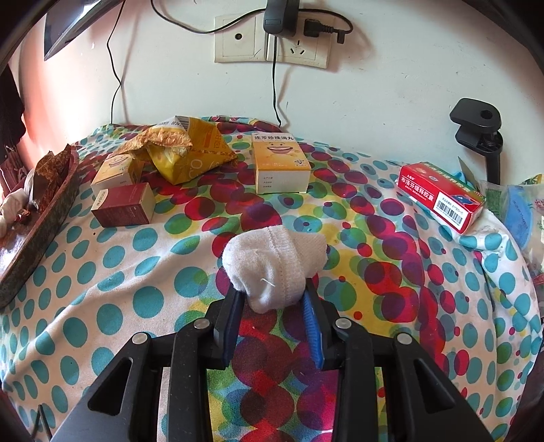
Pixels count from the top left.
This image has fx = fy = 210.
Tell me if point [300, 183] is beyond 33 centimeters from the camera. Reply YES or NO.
NO
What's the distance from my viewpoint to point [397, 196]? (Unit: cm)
Approximately 21.2 centimeters.
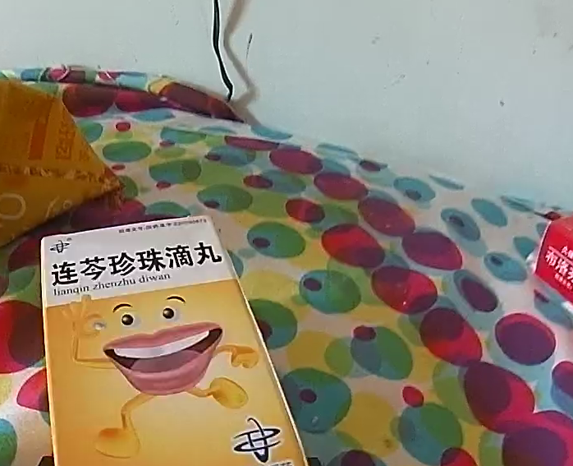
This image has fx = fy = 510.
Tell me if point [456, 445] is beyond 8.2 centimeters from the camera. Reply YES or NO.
YES
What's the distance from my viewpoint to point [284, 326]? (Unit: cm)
Approximately 17.5 centimeters.
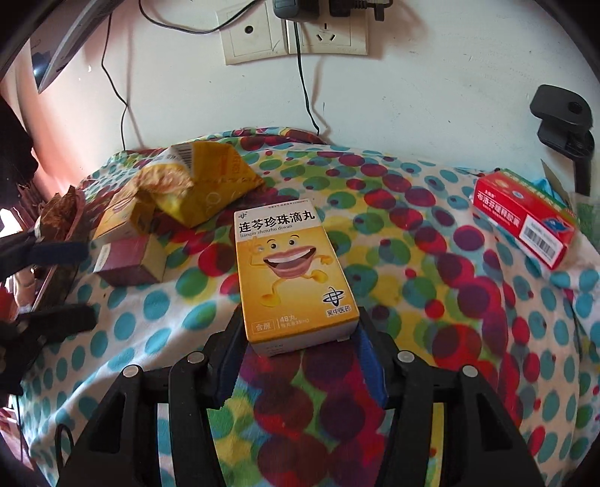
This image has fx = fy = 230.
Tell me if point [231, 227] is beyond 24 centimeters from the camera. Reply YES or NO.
NO
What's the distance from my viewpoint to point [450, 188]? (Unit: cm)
Approximately 19.5 centimeters.
